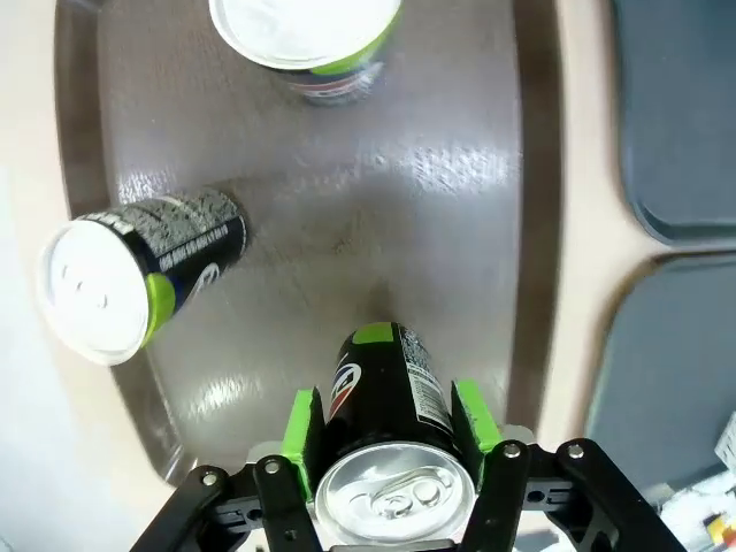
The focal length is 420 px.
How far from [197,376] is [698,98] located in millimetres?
400

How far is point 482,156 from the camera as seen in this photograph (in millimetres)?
218

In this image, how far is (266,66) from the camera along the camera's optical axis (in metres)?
0.100

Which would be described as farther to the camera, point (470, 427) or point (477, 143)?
point (477, 143)

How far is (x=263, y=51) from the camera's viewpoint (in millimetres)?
96

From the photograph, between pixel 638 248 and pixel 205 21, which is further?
pixel 638 248

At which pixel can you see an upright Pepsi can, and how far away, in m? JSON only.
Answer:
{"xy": [389, 396], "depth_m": 0.135}

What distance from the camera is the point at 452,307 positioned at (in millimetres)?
249

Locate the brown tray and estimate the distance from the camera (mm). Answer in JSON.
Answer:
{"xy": [461, 230], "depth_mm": 233}

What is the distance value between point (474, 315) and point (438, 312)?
23 millimetres

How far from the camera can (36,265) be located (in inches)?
9.58

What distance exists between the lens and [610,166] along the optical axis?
0.219m

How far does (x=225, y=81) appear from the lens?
20.4cm

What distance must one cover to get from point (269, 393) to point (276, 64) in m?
0.224

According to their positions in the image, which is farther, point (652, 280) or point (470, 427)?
point (652, 280)

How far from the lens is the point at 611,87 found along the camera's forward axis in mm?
202

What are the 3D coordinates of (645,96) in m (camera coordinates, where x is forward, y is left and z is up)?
(0.201, -0.174, 0.116)

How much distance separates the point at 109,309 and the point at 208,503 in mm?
75

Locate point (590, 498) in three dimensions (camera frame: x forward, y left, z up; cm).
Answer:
(8.1, -5.4, -5.2)
